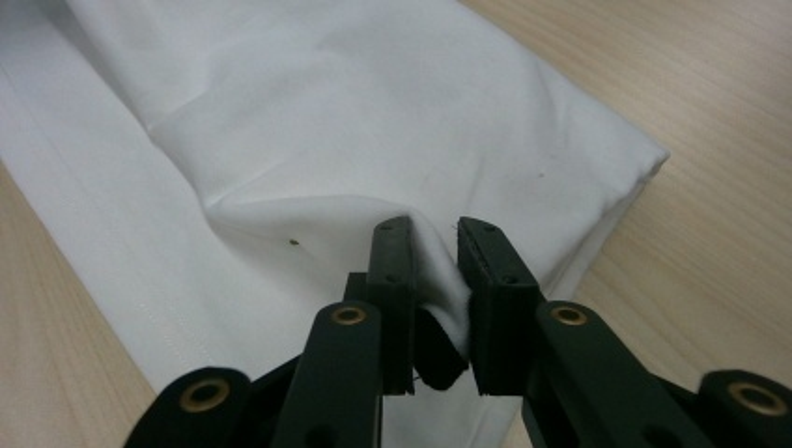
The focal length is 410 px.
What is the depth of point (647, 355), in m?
0.138
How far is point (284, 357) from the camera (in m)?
0.133
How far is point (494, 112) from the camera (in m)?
0.190
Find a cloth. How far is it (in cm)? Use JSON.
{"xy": [226, 129], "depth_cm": 18.2}
